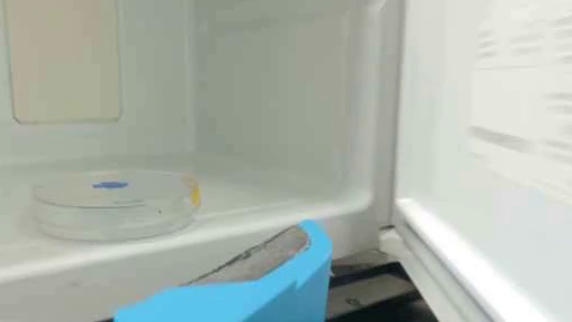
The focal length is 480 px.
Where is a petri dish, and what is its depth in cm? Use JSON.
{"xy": [116, 210], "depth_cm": 31.8}
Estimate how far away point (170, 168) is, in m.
0.48
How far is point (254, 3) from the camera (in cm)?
42.9
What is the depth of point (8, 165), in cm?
45.3
